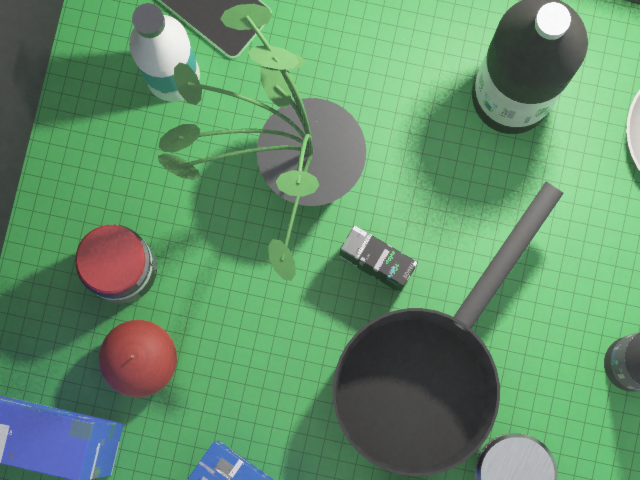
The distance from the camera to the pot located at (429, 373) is 162 cm.
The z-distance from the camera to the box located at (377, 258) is 155 cm.
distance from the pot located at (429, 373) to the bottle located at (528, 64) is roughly 38 cm
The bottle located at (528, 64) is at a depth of 140 cm.
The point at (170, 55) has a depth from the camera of 150 cm.
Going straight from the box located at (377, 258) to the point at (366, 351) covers 12 cm.
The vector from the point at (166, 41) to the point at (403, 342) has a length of 41 cm.
